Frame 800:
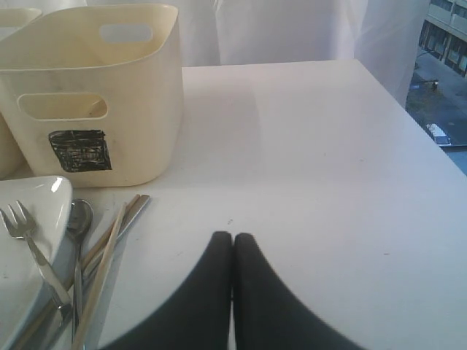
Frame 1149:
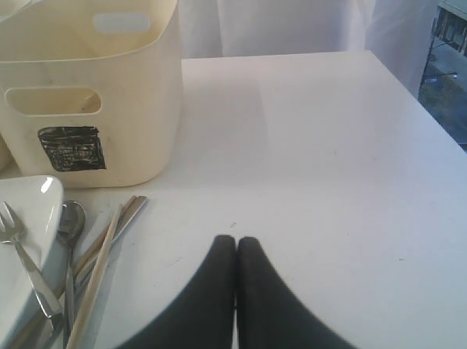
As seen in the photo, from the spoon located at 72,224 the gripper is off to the right.
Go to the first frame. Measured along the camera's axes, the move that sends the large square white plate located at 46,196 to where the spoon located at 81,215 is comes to 0.036 meters right, 0.018 meters down and 0.004 meters back.
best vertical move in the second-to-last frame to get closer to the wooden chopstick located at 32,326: down
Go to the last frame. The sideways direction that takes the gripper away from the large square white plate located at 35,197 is right.
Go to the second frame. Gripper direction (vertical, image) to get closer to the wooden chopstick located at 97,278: down.
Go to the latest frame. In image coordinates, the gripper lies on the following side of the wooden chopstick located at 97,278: right.
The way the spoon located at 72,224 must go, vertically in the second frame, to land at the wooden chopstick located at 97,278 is down.
